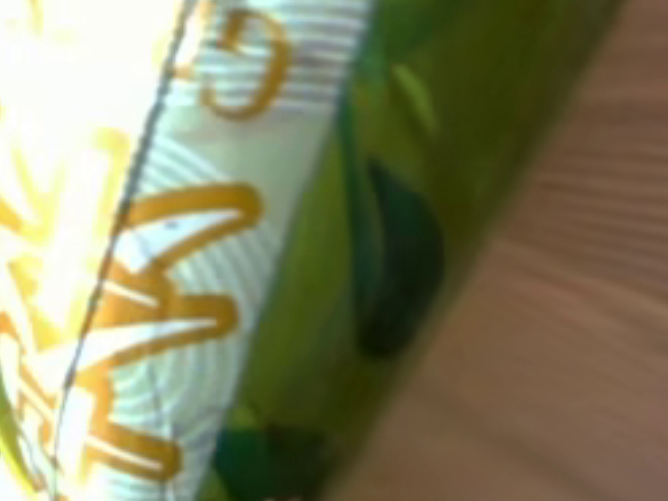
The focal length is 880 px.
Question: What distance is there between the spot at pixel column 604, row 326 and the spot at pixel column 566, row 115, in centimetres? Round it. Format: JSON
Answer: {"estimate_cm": 8}

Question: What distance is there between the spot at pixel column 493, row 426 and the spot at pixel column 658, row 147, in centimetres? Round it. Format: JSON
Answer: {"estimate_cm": 12}

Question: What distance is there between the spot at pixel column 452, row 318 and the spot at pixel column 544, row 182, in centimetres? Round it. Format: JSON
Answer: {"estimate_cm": 7}

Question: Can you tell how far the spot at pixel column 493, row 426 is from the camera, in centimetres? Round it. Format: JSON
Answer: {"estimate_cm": 38}

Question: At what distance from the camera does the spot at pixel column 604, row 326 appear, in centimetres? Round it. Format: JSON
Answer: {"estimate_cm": 35}

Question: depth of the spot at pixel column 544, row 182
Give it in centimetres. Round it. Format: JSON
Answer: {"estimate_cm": 37}

